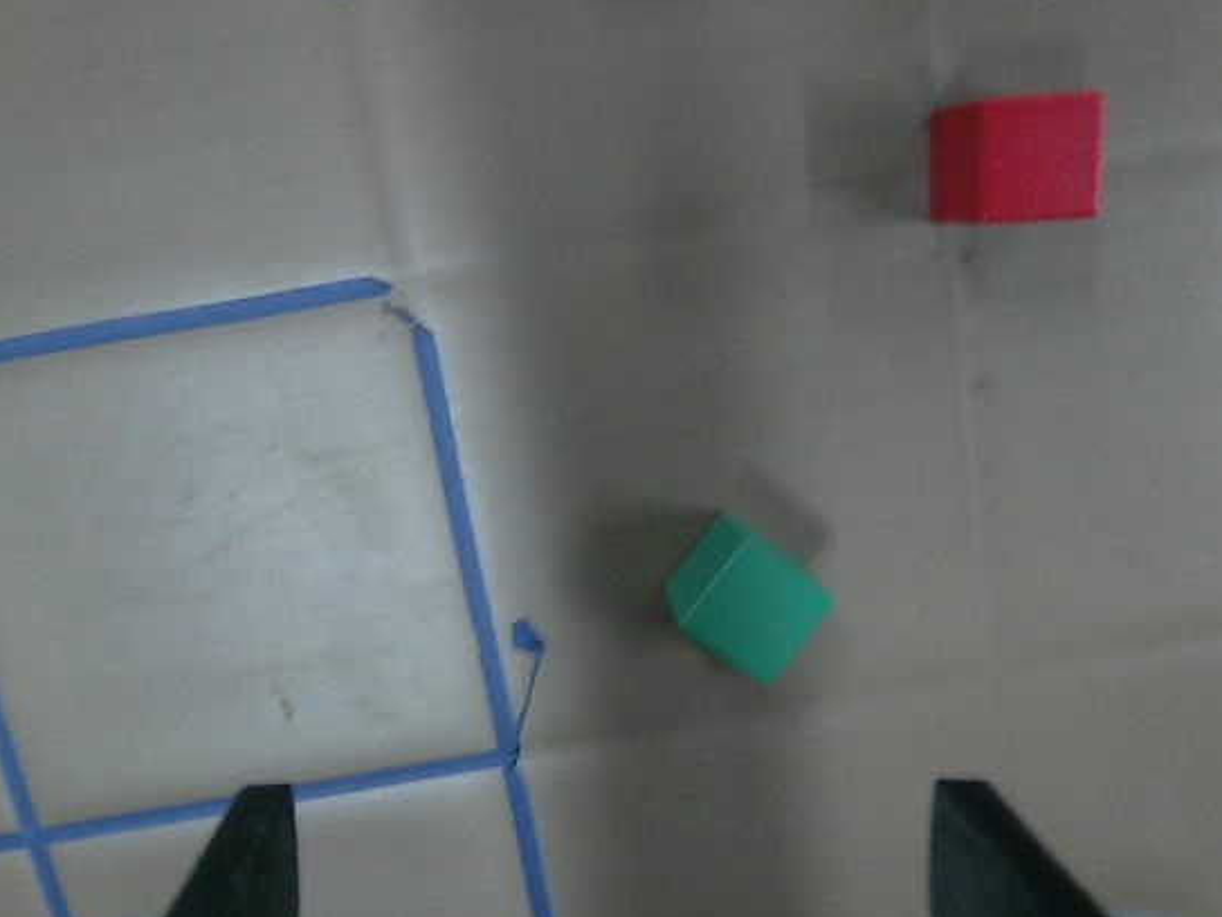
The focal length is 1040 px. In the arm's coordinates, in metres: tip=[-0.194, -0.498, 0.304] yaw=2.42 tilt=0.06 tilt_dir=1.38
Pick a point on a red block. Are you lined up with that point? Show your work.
Red block: at (1011, 160)
Going straight down, the gripper lands at: (552, 443)
Offset right in the picture ≈ 0.179 m
Offset up in the picture ≈ 0.118 m
Picture right, in the arm's axes = (cos(yaw), sin(yaw)) = (cos(2.42), sin(2.42)) = (-0.751, 0.661)
Picture up, in the arm's axes = (-sin(yaw), cos(yaw)) = (-0.661, -0.751)
Move = offset right * picture right + offset up * picture up = 0.179 * (-0.751, 0.661) + 0.118 * (-0.661, -0.751) = (-0.212, 0.030) m
New position = tip + move = (-0.194, -0.498) + (-0.212, 0.030) = (-0.406, -0.468) m
Distance to move = sqrt((-0.212)^2 + 0.030^2) = 0.214 m
Lined up (within 0.02 m)? 0.214 >= 0.02, so no
